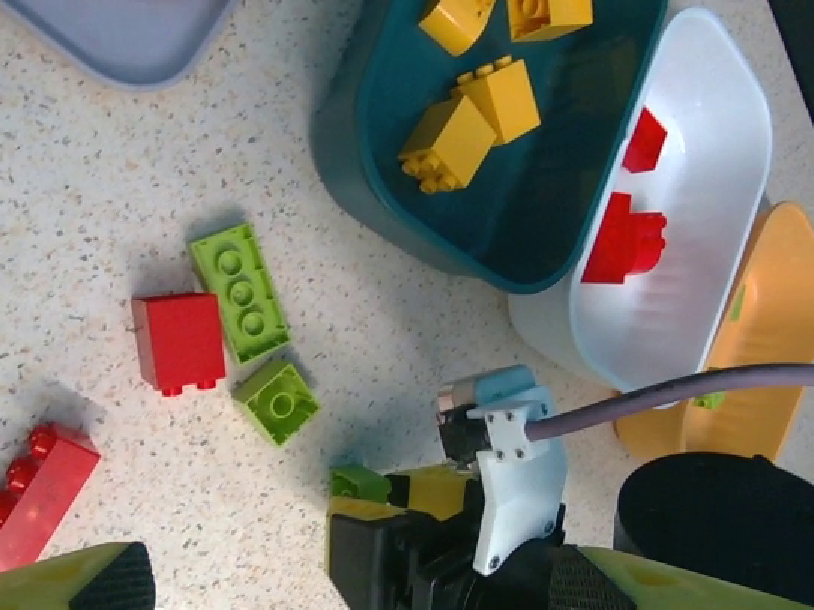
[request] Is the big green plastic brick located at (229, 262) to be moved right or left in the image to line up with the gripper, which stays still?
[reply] right
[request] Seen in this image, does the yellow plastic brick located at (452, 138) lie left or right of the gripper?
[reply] right
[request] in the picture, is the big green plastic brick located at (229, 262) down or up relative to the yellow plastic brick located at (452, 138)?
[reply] down
